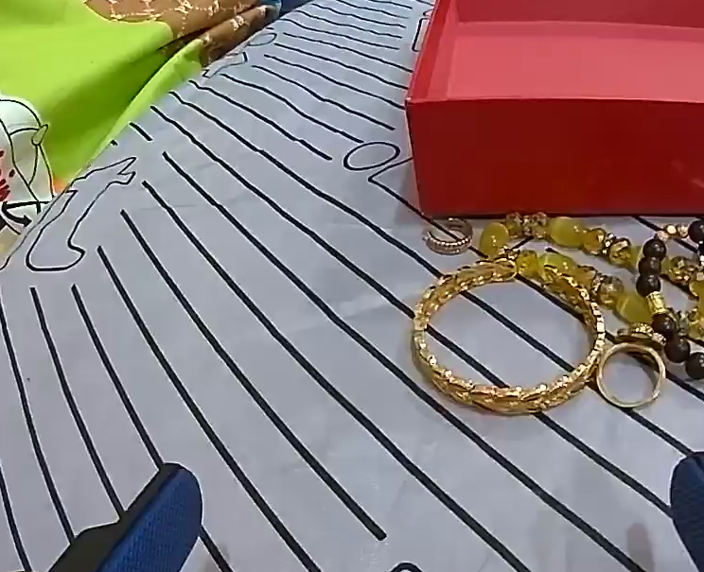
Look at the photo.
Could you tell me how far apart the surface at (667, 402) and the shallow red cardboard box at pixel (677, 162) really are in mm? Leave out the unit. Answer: 89
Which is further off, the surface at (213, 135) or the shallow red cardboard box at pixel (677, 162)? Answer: surface at (213, 135)
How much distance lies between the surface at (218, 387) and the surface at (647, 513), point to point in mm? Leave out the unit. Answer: 132
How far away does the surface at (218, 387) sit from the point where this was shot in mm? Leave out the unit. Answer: 182
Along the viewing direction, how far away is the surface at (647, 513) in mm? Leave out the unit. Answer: 122
